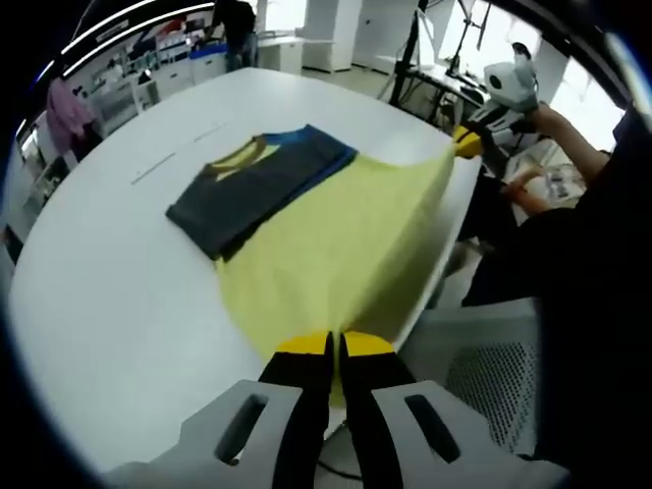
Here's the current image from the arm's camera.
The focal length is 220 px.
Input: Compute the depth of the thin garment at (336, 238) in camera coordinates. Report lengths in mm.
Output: 278 mm
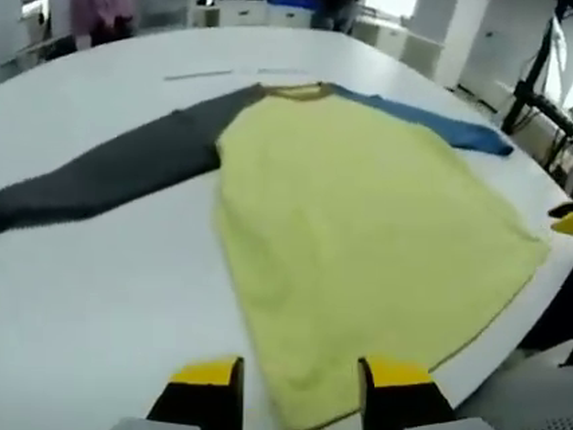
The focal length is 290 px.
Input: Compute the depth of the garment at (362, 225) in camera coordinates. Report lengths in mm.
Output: 239 mm
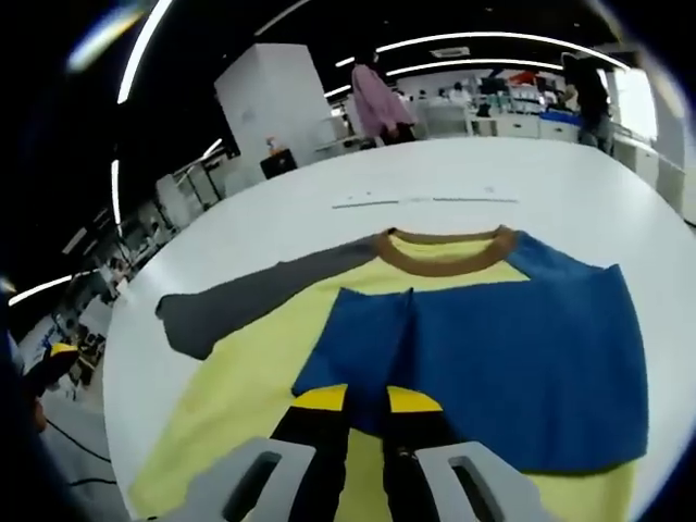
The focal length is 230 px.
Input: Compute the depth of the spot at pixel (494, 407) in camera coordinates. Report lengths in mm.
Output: 87 mm
